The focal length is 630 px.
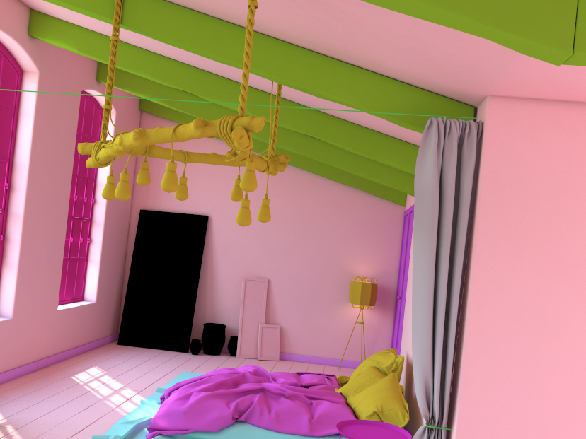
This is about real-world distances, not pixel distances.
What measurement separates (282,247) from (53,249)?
366cm

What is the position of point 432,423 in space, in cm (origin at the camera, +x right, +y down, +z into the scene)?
(92, 136, 414)

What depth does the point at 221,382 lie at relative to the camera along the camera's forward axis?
613 cm

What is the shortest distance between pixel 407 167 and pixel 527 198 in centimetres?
245

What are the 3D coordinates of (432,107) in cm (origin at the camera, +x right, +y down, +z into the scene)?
(97, -78, 441)

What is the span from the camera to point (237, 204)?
10.3 meters

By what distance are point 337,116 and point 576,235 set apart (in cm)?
305

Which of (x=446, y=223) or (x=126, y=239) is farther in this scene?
(x=126, y=239)

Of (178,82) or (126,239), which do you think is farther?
(126,239)

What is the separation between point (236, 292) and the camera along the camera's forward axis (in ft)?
33.5

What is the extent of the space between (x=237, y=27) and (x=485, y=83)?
182 cm

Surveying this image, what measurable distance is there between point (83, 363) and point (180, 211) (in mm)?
3066

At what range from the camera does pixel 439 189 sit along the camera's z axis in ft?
13.7

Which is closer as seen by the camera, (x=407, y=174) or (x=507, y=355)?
(x=507, y=355)

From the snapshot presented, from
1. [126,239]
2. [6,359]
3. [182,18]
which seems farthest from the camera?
[126,239]

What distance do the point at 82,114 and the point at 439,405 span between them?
6.72 meters

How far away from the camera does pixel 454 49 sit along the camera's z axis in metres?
3.50

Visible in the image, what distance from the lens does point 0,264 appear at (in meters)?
7.06

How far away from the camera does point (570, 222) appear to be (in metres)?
3.96

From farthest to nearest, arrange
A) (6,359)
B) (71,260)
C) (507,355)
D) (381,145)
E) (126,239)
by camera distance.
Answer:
(126,239) > (71,260) > (6,359) > (381,145) > (507,355)

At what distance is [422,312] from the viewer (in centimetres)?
412

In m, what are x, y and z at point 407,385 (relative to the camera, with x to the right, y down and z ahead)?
(1.29, 1.87, 7.02)

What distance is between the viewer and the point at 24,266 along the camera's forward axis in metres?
7.20
